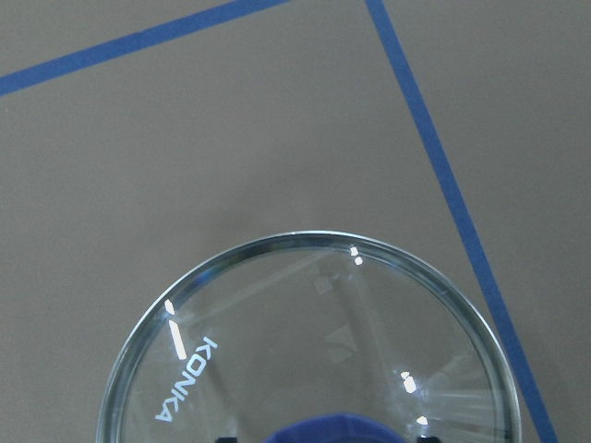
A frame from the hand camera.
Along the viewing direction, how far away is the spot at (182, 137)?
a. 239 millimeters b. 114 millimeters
a
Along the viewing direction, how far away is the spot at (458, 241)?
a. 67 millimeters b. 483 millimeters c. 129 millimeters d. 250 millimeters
d
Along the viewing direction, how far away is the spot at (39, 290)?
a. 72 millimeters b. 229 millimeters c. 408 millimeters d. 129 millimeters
b
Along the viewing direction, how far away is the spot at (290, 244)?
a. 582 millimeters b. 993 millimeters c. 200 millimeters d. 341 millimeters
c
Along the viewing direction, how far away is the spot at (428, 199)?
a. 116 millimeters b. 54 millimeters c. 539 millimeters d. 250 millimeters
d
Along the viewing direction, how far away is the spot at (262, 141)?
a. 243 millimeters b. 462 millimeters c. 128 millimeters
a
